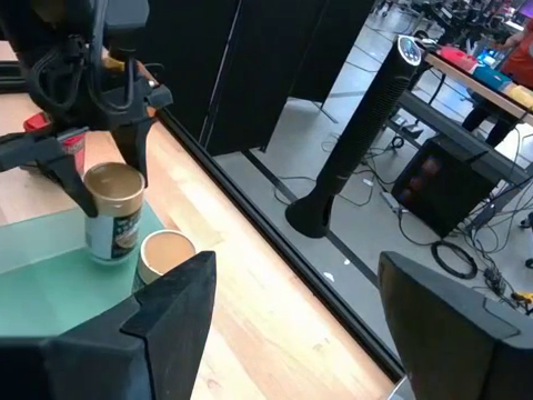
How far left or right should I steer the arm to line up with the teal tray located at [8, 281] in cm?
Left: 28.9cm.
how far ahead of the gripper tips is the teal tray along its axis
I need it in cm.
~23.7cm.
